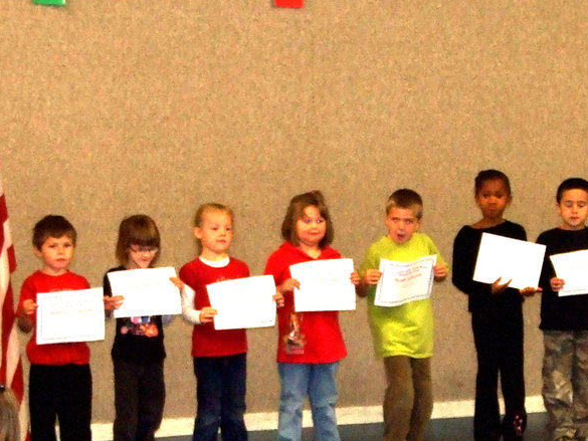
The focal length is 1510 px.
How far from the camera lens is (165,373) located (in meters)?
8.91

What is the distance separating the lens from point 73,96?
8.68 meters

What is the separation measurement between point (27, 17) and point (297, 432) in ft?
9.25

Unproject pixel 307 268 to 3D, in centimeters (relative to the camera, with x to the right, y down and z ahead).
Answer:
(7, 24, 767)

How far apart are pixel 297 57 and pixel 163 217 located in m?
1.25

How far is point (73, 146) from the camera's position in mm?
8688

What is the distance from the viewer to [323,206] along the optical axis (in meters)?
7.86

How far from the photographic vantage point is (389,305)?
25.8ft

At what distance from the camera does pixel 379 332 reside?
7.93 m

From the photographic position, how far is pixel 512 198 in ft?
30.3

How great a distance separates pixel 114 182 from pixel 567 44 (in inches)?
118

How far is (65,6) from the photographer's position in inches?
341

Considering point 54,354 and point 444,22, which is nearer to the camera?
point 54,354

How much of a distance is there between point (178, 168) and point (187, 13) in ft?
2.94

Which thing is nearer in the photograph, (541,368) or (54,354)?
(54,354)

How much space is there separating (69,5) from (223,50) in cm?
92

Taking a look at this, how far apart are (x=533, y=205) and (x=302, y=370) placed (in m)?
2.38

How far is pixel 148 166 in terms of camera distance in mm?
8817

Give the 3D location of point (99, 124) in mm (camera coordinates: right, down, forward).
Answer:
(-1112, -548, 8731)

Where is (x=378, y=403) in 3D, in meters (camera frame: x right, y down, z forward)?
(0.52, 1.13, 9.30)

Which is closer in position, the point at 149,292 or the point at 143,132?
the point at 149,292
